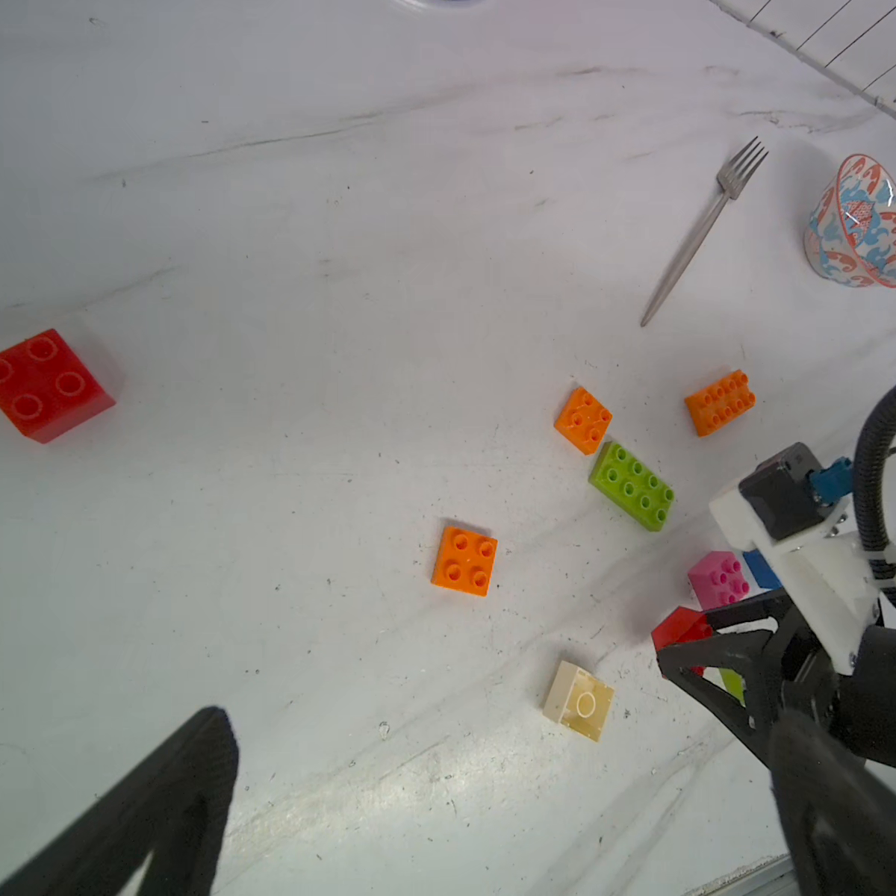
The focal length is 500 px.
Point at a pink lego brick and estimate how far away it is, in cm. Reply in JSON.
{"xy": [717, 580], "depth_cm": 35.4}
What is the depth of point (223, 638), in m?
0.24
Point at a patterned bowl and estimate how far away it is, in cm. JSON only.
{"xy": [882, 237], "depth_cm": 49.9}
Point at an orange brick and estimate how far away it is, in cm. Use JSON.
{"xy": [469, 552], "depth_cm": 28.7}
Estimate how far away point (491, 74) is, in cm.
35.3
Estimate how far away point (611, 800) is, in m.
0.32
